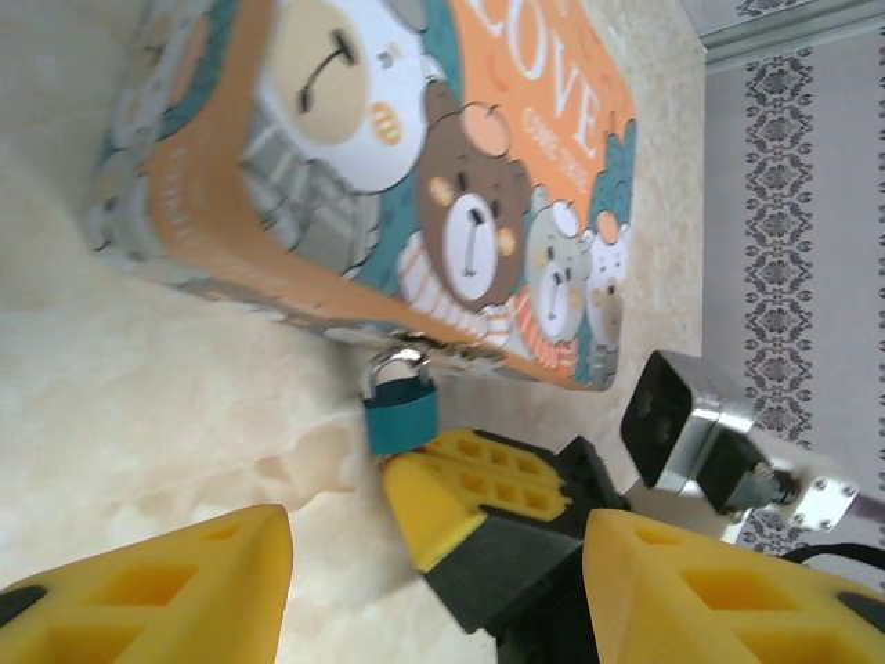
Q1. How far to the side of the end effector does the small teal padlock lie in centimetres?
A1. 1.2 cm to the left

Q2. How far ahead along the tool axis is the small teal padlock from the TCP in centimetres?
A2. 7.9 cm

